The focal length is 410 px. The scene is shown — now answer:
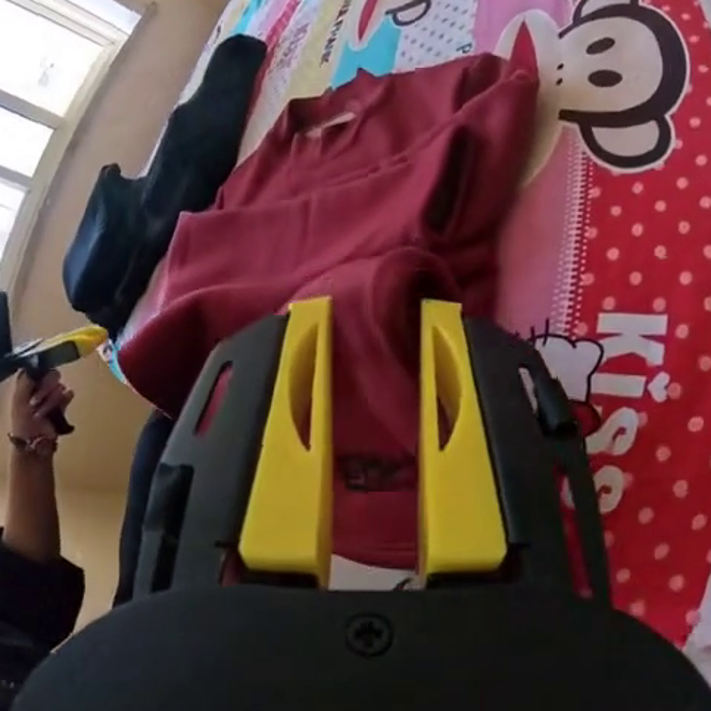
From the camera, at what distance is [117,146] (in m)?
1.326

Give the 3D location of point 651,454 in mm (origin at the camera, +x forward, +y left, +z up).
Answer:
(163, -139, -49)

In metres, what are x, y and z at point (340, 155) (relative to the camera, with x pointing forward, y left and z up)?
(0.397, 0.017, 0.207)

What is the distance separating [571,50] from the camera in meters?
0.238

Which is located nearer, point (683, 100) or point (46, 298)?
point (683, 100)

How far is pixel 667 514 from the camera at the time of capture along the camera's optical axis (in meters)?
0.150

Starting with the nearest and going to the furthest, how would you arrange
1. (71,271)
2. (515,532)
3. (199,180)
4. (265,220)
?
(515,532), (265,220), (199,180), (71,271)

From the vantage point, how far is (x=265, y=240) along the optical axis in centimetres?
41.8

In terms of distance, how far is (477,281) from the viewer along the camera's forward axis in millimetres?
245

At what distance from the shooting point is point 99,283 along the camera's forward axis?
28.64 inches

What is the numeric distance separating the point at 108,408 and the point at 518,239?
5.545 feet

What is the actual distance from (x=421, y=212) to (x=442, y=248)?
2.8 centimetres

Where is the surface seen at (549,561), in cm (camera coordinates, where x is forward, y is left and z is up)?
(5.9, -3.1, -3.4)

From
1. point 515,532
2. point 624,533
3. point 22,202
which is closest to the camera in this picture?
point 515,532

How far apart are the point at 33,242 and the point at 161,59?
902 mm

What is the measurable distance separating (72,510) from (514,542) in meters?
1.824

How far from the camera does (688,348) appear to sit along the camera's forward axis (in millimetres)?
161

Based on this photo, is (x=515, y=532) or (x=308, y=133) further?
(x=308, y=133)

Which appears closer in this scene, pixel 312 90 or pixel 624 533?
pixel 624 533

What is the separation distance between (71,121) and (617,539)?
197.7 cm

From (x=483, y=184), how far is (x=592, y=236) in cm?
8.1

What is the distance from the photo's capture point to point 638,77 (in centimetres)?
19.9

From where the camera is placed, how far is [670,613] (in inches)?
5.30
